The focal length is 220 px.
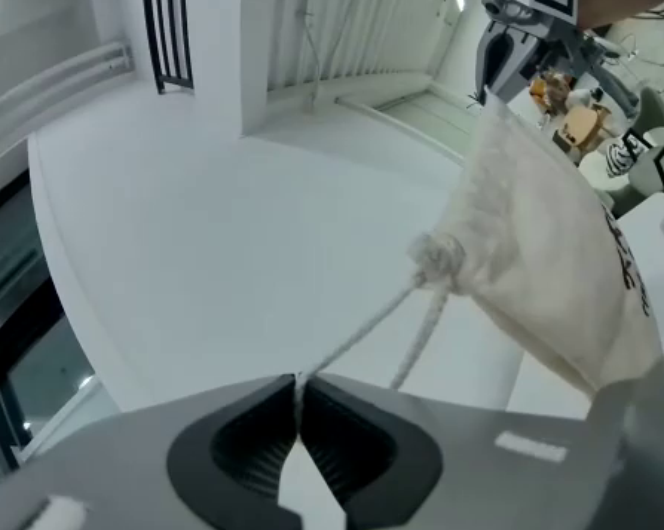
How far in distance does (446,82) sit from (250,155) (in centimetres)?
571.6

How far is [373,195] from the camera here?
108.4cm

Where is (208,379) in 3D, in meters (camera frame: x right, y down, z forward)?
(-0.320, 0.309, 0.501)

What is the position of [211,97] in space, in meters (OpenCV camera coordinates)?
(-0.684, -1.019, 1.033)

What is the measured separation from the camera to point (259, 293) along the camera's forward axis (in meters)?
0.669

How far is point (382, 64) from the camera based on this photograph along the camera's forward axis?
2551 millimetres

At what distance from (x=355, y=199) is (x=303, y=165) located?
0.333 meters

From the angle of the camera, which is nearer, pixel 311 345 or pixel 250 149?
pixel 311 345

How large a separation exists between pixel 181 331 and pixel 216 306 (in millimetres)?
126

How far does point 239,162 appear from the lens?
39.55 inches

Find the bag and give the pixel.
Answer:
(548,262)

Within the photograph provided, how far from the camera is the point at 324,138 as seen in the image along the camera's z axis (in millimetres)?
1321

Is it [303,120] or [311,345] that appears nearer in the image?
[311,345]

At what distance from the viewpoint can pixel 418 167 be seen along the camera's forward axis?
140.0 cm

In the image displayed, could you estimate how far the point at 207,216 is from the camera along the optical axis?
0.780 meters

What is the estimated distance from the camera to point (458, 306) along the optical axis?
82.9cm

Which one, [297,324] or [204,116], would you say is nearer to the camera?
[297,324]

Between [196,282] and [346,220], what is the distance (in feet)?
2.054
